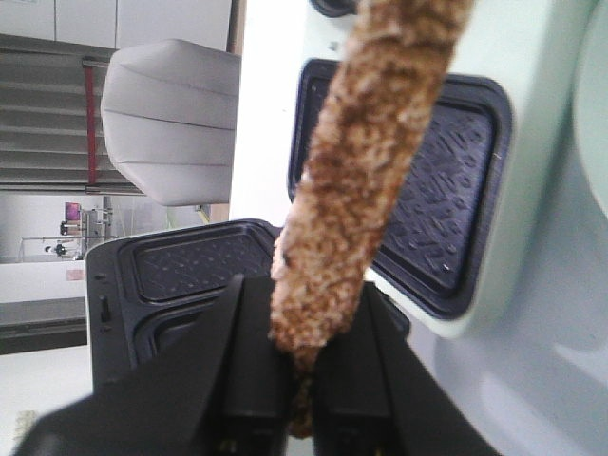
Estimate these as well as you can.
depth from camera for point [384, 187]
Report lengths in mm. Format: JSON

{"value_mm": 76}

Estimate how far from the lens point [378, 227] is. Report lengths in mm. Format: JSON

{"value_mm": 80}

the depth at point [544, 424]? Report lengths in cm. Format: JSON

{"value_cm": 28.1}

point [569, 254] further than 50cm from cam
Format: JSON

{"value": false}

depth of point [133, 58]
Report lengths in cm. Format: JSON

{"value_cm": 133.3}

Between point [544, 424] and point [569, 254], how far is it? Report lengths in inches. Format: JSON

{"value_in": 4.1}

